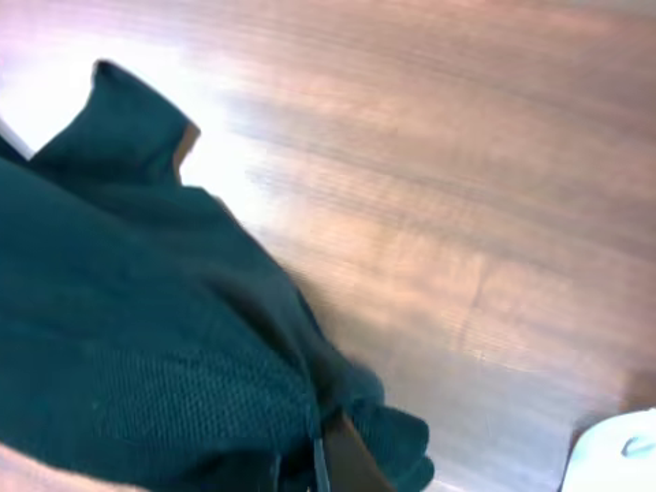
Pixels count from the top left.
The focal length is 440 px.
At what distance from the camera does the surface at (520, 45) appear?
(A) 932 millimeters (B) 488 millimeters
Answer: (B) 488 millimeters
Q: distance between the surface at (474, 82) and the surface at (634, 313)?
(A) 984 millimeters (B) 1848 millimeters (C) 279 millimeters (D) 524 millimeters
Answer: (C) 279 millimeters
Guess how far the surface at (354, 112) is from the lens.
(A) 491 millimeters (B) 235 millimeters
Answer: (A) 491 millimeters
Tell me how far into the scene the surface at (634, 313) sits, measured from the camera.
(A) 248 millimeters (B) 430 millimeters
Answer: (B) 430 millimeters
I want to know how far the surface at (399, 282) is from the camera.
(A) 994 millimeters (B) 4788 millimeters (C) 2182 millimeters (D) 453 millimeters
Answer: (D) 453 millimeters
